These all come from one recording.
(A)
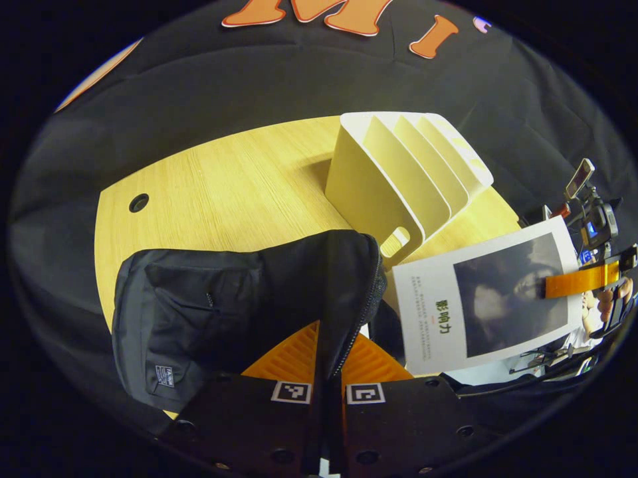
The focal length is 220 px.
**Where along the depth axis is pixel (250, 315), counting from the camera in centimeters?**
Looks like 26.1 cm.

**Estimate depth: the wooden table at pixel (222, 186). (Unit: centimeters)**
The wooden table at pixel (222, 186) sits about 40.6 cm away.

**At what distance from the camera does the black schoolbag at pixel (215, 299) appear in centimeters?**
Maybe 26.2 cm.

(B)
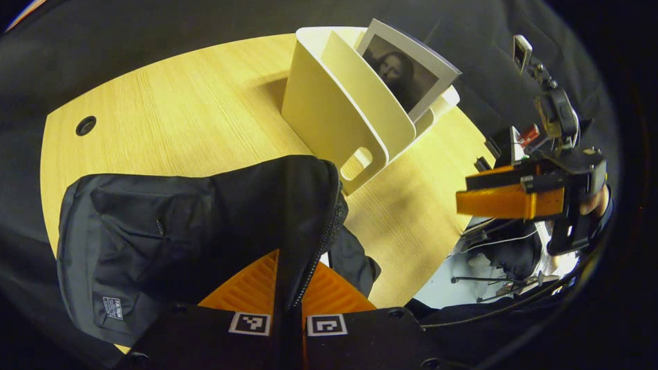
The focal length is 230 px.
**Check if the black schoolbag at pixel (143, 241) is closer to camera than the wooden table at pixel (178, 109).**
yes

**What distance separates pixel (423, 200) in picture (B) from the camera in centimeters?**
Its depth is about 42.3 cm.

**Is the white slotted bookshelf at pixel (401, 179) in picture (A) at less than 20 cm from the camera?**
no

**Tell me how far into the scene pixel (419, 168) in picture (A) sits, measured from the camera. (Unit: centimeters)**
Maybe 29.0 cm.

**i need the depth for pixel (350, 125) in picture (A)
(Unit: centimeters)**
Maybe 30.4 cm.

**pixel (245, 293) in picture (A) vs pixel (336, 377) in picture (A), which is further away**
Looks like pixel (245, 293) in picture (A).

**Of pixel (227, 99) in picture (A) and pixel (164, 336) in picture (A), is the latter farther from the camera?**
no

